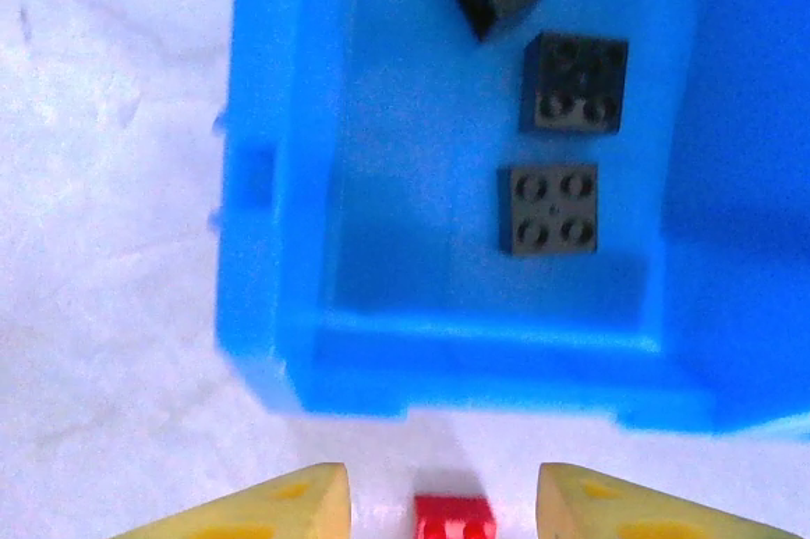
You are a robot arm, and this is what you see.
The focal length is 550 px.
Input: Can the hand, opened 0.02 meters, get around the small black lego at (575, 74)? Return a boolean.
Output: false
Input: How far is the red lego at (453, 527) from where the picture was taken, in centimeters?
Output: ~21.2 centimeters
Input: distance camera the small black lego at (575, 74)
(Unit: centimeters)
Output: ~18.6 centimeters
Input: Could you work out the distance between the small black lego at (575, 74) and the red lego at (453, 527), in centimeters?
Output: ~17.3 centimeters
